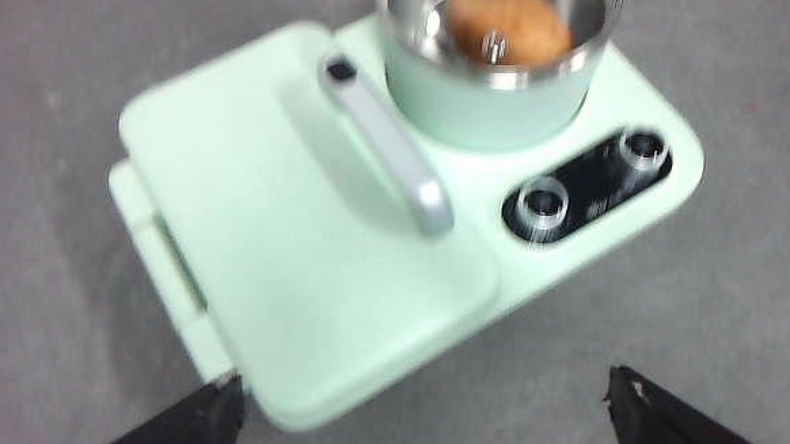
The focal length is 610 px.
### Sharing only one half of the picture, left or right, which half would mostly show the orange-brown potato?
right

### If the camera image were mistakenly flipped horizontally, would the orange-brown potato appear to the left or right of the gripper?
left

